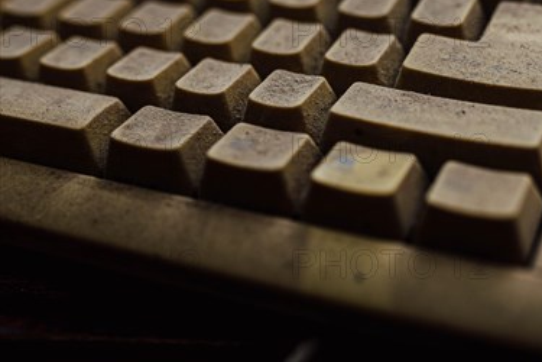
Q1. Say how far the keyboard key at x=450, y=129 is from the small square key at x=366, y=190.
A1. The keyboard key at x=450, y=129 and the small square key at x=366, y=190 are 21 millimeters apart.

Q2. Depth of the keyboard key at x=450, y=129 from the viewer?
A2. The camera sees the keyboard key at x=450, y=129 at a depth of 234 millimeters.

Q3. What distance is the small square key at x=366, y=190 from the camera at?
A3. The image puts the small square key at x=366, y=190 at a depth of 224 millimeters.

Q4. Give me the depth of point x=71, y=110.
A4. The scene depth at point x=71, y=110 is 255 millimeters.

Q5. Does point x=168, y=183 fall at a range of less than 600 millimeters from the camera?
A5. Yep.

